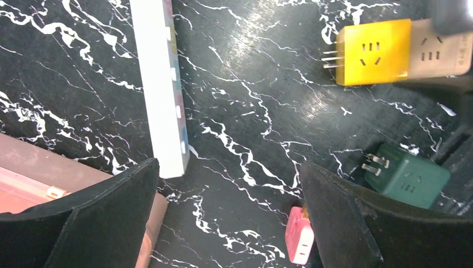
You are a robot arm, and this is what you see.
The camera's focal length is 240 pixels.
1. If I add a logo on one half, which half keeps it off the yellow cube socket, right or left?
Left.
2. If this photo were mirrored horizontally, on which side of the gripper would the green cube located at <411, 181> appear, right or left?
Left.
